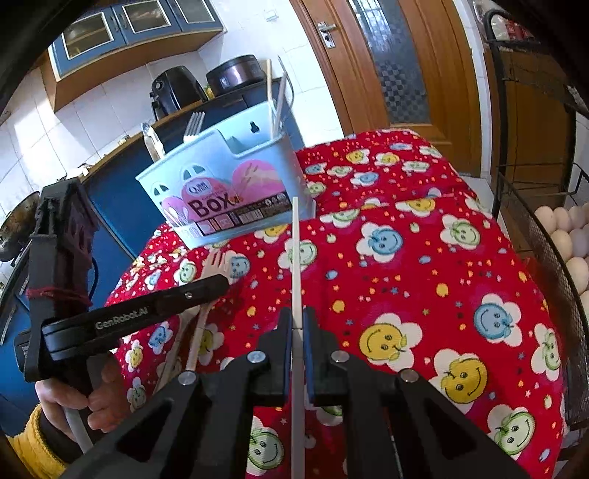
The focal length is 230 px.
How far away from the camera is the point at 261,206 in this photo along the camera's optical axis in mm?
235

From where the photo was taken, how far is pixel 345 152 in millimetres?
352

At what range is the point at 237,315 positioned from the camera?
0.187m

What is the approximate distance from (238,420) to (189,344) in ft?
0.514

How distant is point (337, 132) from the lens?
4.141 ft

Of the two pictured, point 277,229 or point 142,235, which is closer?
point 277,229

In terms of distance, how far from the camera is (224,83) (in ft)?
3.047

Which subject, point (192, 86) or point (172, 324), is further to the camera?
point (192, 86)

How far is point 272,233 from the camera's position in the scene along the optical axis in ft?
0.773

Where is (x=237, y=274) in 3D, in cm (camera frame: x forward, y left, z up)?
(22.5, 5.9, -1.9)

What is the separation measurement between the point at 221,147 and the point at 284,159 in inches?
2.46

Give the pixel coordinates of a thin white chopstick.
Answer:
[297, 258]

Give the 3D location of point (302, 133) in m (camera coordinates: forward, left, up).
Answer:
(1.358, -0.045, 0.821)

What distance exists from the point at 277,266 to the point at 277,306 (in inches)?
1.79

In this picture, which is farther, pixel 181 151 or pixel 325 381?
pixel 181 151

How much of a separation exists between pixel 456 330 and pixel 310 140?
1.519m

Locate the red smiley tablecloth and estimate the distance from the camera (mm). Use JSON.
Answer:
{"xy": [405, 258], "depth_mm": 159}

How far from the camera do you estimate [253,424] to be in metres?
0.113

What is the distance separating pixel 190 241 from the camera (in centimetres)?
28.7
